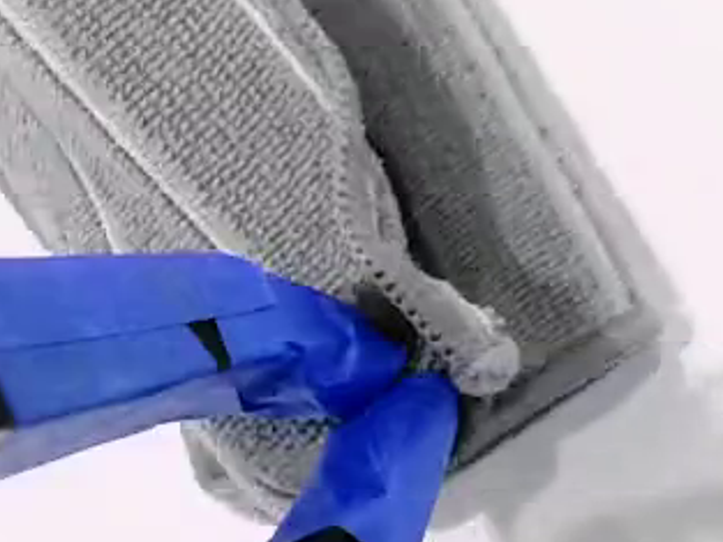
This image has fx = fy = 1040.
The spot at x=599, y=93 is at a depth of 0.171 m.
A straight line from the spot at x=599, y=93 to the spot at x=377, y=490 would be 0.085 m long.
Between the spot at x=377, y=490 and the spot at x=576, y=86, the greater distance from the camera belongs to the spot at x=576, y=86.
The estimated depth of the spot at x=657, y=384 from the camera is 0.183 m.
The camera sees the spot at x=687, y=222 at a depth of 0.171 m.
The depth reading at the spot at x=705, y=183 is 0.167 m.
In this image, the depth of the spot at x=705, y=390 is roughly 0.179 m.
